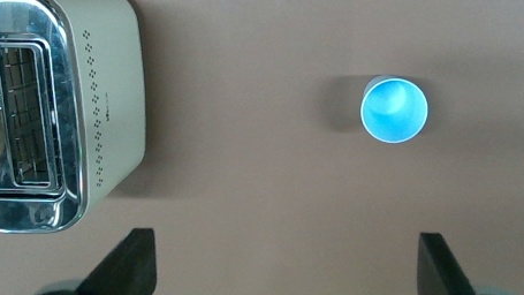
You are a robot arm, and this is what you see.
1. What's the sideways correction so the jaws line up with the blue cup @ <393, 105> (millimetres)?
113 to the right
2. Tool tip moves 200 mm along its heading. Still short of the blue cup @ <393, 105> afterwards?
yes
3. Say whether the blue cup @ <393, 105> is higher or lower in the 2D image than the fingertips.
higher
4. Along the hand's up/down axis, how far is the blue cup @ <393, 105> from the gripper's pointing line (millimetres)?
1 up
